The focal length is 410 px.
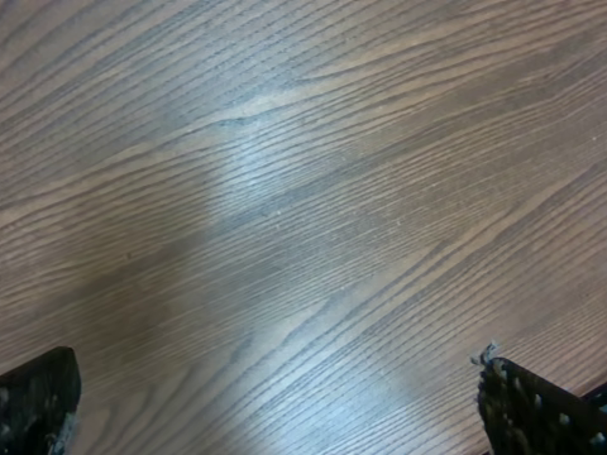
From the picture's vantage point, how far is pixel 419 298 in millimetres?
348

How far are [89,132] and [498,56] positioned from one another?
1.049 ft

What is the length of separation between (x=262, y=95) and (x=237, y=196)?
76 millimetres

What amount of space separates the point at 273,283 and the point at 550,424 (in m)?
0.252

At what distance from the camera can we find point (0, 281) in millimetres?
272

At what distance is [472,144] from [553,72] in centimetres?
9.5

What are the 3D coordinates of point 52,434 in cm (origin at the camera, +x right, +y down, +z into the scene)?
(-5.2, 4.3, 8.3)

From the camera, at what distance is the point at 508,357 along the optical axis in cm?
37.7

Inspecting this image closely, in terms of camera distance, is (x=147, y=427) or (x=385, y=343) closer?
(x=147, y=427)

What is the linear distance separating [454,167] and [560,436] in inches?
11.52

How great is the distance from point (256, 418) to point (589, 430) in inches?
11.82

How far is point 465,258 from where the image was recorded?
353mm

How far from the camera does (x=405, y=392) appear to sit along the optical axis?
0.356 metres

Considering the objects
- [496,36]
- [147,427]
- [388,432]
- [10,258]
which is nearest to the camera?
[10,258]

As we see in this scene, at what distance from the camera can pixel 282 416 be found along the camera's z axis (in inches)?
13.09

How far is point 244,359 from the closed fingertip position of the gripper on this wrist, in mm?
238

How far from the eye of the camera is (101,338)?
0.292 meters

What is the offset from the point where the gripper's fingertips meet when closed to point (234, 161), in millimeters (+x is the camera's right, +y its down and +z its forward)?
(-45, -82, 204)

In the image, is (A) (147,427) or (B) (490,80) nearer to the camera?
(A) (147,427)

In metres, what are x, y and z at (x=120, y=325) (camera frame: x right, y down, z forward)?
(-0.134, 0.072, 0.294)

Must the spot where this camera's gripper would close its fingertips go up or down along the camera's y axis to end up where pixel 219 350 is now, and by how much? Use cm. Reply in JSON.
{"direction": "down", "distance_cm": 6.1}

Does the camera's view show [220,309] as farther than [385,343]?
No

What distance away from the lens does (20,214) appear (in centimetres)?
27.0

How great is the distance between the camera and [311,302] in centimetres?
32.6

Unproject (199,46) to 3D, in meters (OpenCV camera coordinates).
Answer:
(-0.073, -0.127, 0.284)

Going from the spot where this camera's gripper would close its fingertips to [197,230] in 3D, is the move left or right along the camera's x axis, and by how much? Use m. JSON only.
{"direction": "left", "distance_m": 0.072}

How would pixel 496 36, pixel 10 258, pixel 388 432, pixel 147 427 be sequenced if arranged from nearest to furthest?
pixel 10 258 → pixel 147 427 → pixel 496 36 → pixel 388 432
